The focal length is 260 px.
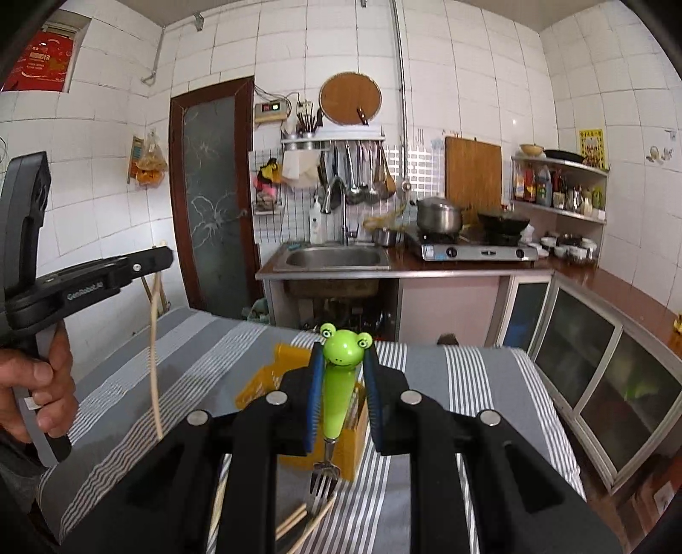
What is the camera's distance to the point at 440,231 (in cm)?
121.6

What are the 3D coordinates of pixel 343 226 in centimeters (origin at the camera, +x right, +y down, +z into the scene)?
(1.0, -30.7, 148.0)

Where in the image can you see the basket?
(273, 384)

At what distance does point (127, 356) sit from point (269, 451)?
0.70 meters

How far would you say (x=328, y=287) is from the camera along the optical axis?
1193 mm

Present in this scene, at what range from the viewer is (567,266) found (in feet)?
3.69

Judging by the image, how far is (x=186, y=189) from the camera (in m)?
1.51

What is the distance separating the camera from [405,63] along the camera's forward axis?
1214 millimetres

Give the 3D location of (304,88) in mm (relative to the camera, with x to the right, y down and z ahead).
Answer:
(-224, -1178, 1282)

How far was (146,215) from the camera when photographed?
150.6 centimetres

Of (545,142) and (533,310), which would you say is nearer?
(533,310)

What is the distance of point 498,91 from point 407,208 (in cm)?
117.4

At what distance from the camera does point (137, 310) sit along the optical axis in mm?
1428

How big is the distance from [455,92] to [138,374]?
81.42 inches

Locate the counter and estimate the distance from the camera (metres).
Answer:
(547, 267), 1.120 metres

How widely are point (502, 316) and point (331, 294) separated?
90.2 centimetres

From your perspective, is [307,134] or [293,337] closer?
[293,337]

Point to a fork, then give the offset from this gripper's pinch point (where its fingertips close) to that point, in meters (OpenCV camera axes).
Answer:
(339, 392), offset (-0.002, 0.015, -0.018)

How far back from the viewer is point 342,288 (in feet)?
3.93

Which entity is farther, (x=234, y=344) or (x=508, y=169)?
(x=508, y=169)
